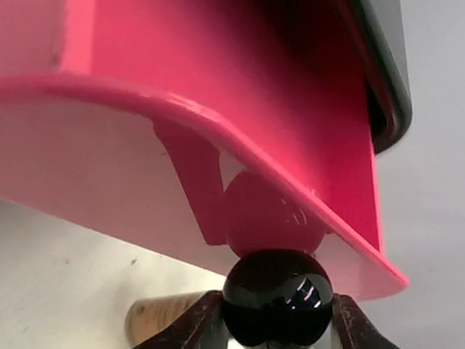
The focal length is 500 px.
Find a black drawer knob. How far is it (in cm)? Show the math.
Pixel: (276, 303)
Opposite edges: (222, 304), (332, 304)
Size in pixels = 332 - 222 = 110 px
Actual size ~ 2.9 cm
Distance from the camera = focal length * actual size / size in pixels = 500 * 2.9 / 110 = 13.2 cm
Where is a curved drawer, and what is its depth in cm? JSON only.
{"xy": [92, 156], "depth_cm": 8.3}
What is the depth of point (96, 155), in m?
0.082
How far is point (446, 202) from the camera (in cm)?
50.7
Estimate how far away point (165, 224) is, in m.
0.116
